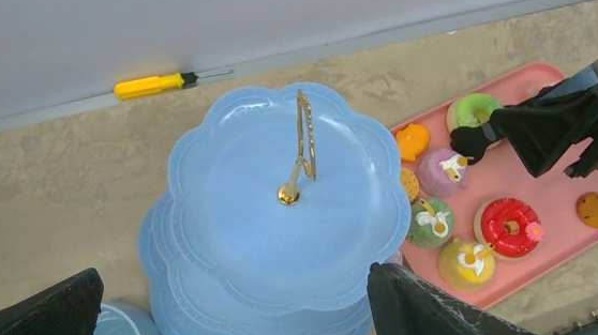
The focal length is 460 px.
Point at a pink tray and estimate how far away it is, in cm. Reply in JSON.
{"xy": [501, 178], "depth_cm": 53.4}
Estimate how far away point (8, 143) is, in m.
0.53
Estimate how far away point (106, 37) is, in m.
0.49
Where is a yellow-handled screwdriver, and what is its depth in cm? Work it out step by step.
Position in the image: (153, 85)
Opposite edges: (114, 92), (233, 70)
Apparent size = √((233 − 114)² + (92 − 70)²) = 121 px
Real size ≈ 14.9 cm
Distance = focal length × real size / apparent size = 460 × 14.9 / 121 = 56.6 cm
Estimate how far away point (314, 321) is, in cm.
34.5
